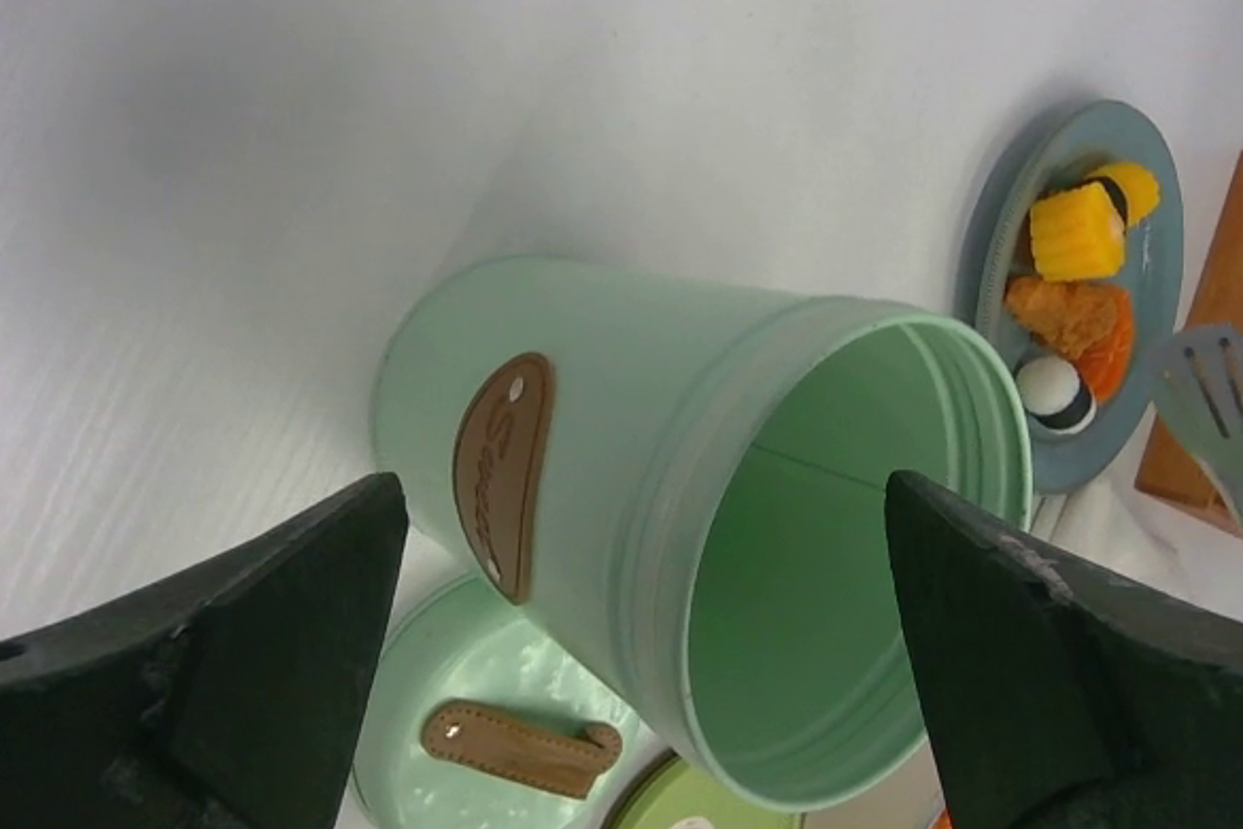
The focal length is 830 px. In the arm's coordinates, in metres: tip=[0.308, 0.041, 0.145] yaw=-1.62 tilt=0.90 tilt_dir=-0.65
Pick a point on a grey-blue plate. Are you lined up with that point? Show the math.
Grey-blue plate: at (1110, 132)
Spot straight below the gripper: (639, 483)
Error right in the picture ≈ 0.392 m
Error up in the picture ≈ 0.095 m
Picture right, in the arm's axes = (cos(yaw), sin(yaw)) = (cos(-1.62), sin(-1.62)) = (-0.049, -0.999)
Picture up, in the arm's axes = (-sin(yaw), cos(yaw)) = (0.999, -0.049)
Move = error right × picture right + error up × picture up = 0.392 × (-0.049, -0.999) + 0.095 × (0.999, -0.049) = (0.076, -0.396) m
Goal = tip + move = (0.308, 0.041) + (0.076, -0.396) = (0.384, -0.355) m
Length of the move = √(0.076² + (-0.396)²) = 0.403 m
Lined up (within 0.02 m)? 0.403 ≥ 0.02, so no
